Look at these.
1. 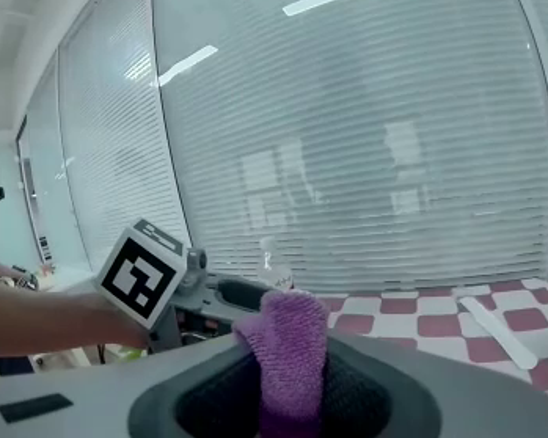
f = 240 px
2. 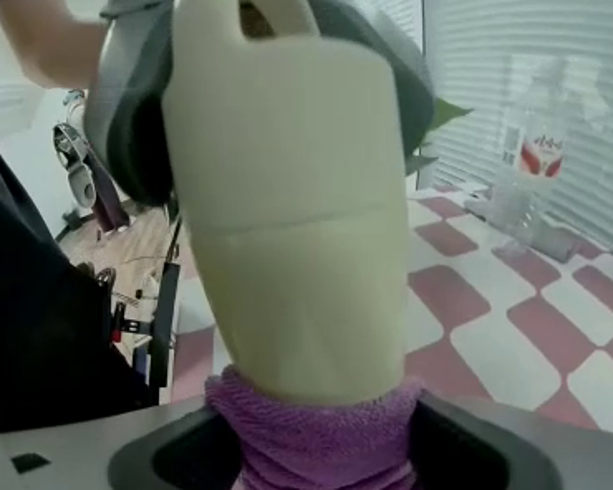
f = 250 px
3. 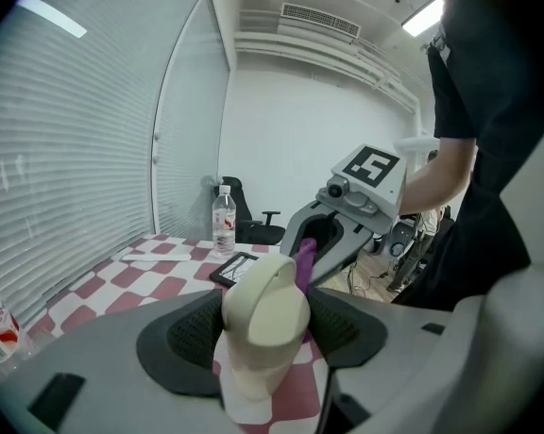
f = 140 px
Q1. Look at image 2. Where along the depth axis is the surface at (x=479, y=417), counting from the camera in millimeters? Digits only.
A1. 60

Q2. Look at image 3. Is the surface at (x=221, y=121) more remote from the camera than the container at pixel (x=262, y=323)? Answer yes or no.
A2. Yes.

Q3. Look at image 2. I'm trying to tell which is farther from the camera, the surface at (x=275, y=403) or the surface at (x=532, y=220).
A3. surface at (x=532, y=220)

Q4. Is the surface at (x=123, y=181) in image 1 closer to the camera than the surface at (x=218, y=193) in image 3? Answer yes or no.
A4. Yes.

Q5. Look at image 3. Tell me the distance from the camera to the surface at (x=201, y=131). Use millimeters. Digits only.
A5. 974

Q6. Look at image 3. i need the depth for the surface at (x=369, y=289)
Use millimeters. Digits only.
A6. 1430

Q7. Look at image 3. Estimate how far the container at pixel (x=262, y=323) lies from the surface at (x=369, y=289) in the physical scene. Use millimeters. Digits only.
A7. 1991

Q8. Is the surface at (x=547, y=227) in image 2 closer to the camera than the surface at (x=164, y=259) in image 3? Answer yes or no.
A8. Yes.

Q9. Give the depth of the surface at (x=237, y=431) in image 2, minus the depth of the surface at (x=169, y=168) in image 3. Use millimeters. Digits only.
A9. -569

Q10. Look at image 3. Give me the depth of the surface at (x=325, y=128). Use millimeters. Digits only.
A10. 1720

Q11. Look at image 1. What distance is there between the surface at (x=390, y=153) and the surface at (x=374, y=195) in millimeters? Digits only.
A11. 110

